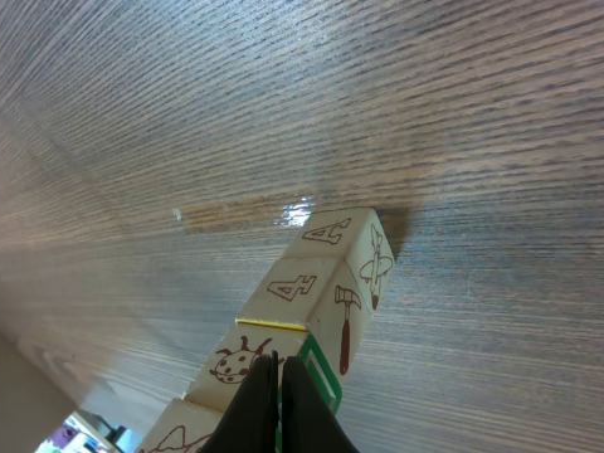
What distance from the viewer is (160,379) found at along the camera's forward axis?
1.378 feet

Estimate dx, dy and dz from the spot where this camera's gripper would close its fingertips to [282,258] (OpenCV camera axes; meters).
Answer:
(-0.002, -0.023, 0.055)

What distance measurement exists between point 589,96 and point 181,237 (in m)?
0.19

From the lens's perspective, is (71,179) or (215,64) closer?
(215,64)

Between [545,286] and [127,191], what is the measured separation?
0.672 ft

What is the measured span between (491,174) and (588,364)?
9.0 cm

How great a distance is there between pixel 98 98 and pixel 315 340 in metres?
0.15

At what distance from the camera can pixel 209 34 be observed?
141 mm

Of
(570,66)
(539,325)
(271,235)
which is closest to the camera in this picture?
(570,66)

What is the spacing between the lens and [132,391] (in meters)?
0.51

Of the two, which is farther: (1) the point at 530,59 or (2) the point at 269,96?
(2) the point at 269,96

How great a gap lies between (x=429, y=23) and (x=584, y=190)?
0.214ft

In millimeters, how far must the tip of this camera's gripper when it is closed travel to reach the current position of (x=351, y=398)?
184

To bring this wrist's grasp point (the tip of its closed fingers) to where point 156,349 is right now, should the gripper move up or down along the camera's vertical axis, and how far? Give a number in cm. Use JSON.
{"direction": "down", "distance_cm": 7.9}

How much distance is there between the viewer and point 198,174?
190 mm

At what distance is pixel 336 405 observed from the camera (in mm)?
125

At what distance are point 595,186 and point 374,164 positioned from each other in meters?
0.06

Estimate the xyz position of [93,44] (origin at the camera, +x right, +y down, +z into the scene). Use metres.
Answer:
(-0.089, -0.077, 0.168)

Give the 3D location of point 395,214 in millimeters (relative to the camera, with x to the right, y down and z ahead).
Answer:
(35, -4, 155)

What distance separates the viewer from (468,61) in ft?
0.37

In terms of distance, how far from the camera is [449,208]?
5.64 inches

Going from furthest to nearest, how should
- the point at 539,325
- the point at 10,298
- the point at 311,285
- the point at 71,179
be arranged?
the point at 10,298, the point at 71,179, the point at 539,325, the point at 311,285

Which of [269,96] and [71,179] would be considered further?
[71,179]

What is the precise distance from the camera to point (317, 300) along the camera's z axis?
0.12m

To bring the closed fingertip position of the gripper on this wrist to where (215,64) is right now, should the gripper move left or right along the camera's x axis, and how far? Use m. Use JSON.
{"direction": "left", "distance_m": 0.026}

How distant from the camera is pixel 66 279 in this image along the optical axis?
0.36m

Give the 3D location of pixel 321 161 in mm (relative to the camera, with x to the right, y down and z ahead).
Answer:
(7, -24, 155)
